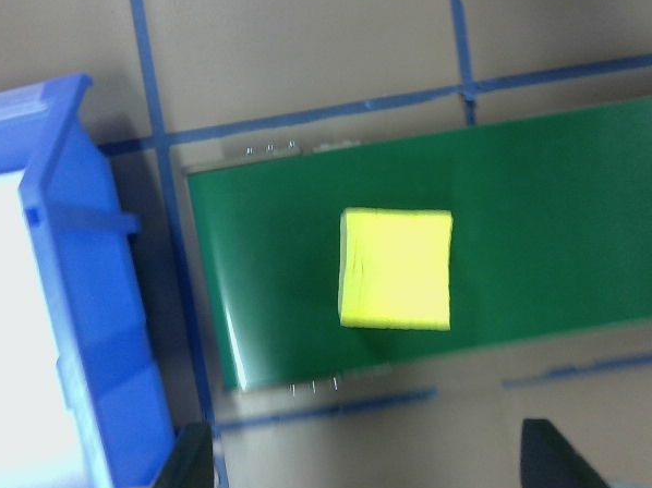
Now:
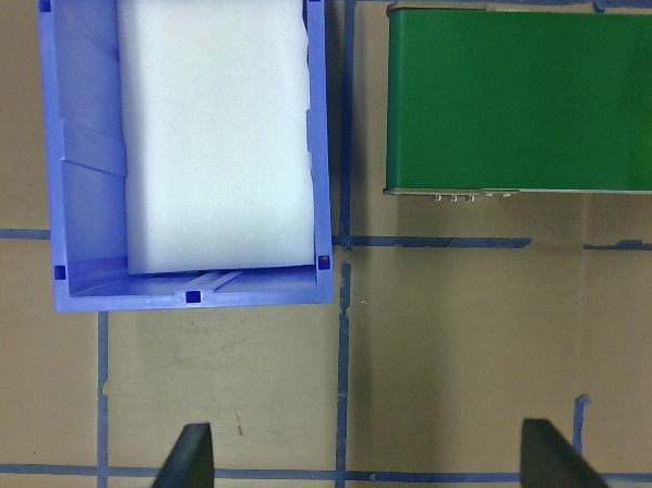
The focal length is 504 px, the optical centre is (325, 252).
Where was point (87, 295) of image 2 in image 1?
out of view
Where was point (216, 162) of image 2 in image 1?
[30, 376]
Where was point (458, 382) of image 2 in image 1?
out of view
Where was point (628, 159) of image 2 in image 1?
[516, 302]
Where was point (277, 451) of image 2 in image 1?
out of view
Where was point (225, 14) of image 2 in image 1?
[7, 198]
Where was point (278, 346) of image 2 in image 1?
out of view
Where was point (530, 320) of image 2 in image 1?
[454, 484]
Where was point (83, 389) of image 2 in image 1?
out of view
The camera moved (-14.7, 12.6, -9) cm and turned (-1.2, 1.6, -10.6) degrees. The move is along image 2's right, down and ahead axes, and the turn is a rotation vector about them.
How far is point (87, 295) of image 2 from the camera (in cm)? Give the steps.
Match in image 1: out of view, so can't triangulate
Depth by eye ≈ 36.9 cm
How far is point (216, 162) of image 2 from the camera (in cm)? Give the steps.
Match in image 1: (30, 376)
Lens distortion: small
Corrected for the turn = (30, 376) rotated by (1.2, -1.6, 10.6) degrees = (-5, 309)
Parallax in x = -5 − 216 = -221 px
Pixels from centre = -5 − 325 = -330 px
Depth = (focal length × move right − pixels from centre × move ahead) / parallax = (504 × (-14.7) − (-330) × (-9)) / (-221) = (-7408.8 − 2970) / (-221) = -10378.8 / (-221) = 47.0 cm
